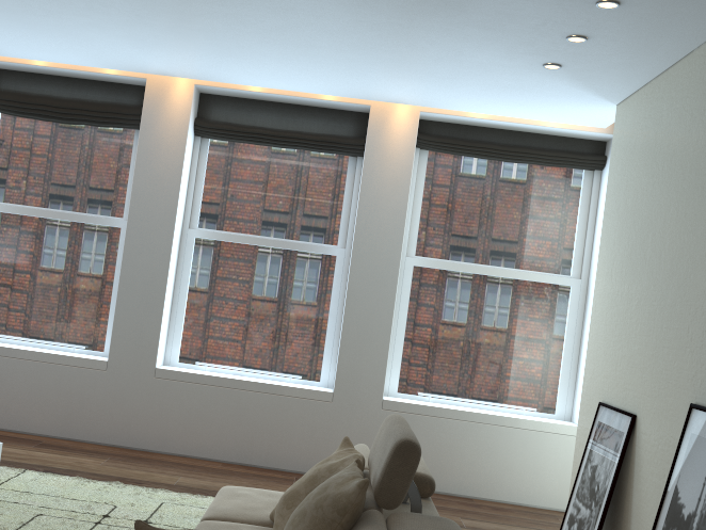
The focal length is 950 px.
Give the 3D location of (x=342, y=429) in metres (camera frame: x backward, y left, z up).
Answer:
(-7.54, 0.08, -1.31)

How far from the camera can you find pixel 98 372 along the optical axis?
753 centimetres

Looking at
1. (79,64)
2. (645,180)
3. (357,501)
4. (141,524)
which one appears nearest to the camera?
(141,524)

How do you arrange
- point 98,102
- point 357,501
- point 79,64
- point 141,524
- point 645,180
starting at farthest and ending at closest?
1. point 98,102
2. point 79,64
3. point 645,180
4. point 357,501
5. point 141,524

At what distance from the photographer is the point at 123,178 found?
7.97 m

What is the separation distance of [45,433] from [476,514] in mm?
3454

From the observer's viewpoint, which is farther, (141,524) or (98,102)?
(98,102)

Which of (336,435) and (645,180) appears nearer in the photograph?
(645,180)

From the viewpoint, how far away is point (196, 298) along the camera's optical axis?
7902 mm

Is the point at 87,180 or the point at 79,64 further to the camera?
the point at 87,180

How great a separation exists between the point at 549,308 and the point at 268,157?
266 centimetres

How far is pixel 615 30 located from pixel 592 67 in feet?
2.48

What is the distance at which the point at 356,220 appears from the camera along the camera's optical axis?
7.62m

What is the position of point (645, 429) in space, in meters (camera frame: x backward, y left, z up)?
(-5.23, -1.57, -0.89)

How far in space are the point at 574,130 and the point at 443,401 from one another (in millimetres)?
2431

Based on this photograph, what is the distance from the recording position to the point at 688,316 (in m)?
4.83

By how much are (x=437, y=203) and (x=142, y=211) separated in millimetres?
2455

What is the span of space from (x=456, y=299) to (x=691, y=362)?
3327mm

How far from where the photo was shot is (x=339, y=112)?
7936mm

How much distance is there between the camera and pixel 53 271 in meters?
7.89

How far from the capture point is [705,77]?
16.5ft

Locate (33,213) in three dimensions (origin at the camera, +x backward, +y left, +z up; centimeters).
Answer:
(-790, 272, 44)

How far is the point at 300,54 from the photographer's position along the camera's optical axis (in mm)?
6316
